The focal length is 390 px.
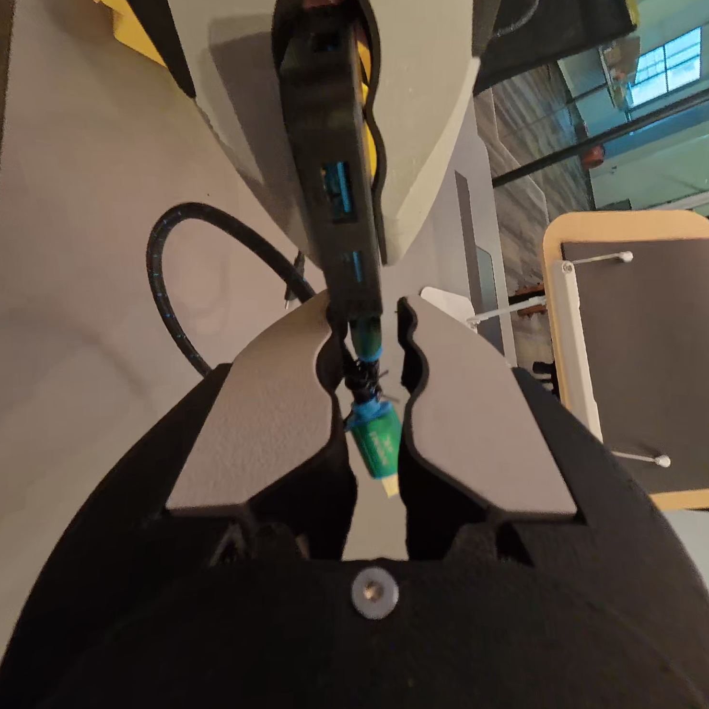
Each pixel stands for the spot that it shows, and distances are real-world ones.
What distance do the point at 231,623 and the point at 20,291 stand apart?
23.6 centimetres

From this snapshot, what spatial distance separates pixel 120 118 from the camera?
10.03 inches

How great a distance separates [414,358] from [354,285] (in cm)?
2.4

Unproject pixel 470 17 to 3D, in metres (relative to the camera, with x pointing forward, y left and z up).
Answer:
(0.077, -0.025, 0.074)

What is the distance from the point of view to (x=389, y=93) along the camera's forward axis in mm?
86

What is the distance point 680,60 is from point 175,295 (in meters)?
6.970

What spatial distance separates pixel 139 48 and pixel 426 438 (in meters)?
0.338

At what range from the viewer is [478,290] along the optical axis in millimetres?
661

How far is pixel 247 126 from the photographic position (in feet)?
0.302

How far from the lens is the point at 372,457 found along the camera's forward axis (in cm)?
13.7

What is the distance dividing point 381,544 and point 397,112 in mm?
394

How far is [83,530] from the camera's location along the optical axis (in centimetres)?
6.3

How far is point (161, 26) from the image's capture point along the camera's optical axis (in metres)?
0.082

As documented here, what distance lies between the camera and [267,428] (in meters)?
0.079

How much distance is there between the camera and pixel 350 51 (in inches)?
2.60

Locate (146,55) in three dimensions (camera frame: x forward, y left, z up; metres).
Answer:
(0.268, 0.147, 0.214)

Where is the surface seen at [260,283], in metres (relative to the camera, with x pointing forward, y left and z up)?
(0.324, 0.077, 0.061)

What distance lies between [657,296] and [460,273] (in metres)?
0.270
